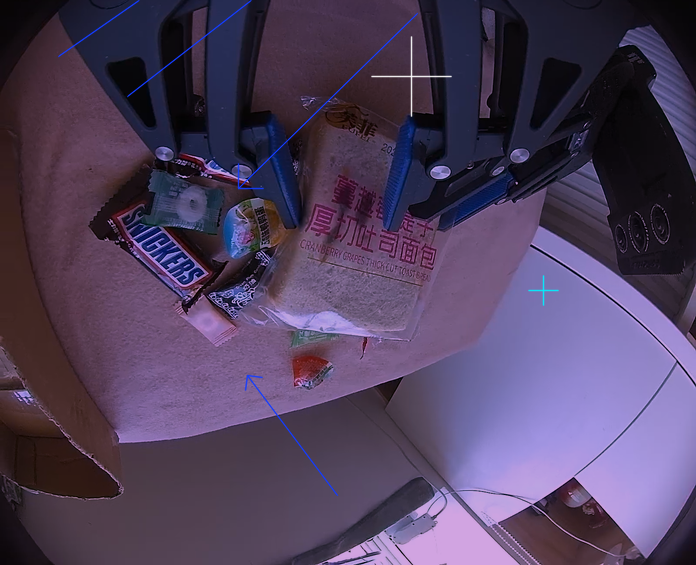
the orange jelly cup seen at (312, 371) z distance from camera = 0.228 meters
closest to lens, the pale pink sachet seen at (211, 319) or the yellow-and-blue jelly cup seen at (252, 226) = the yellow-and-blue jelly cup
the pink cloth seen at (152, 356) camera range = 0.147 meters
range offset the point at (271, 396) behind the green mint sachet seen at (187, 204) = 0.132 meters
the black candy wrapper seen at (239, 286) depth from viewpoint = 0.154 meters
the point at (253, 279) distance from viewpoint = 0.156 meters
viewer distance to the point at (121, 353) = 0.131 meters
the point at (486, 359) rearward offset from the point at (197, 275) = 0.383 meters
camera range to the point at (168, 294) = 0.136 meters
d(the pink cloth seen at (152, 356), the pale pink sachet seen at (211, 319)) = 0.055 meters
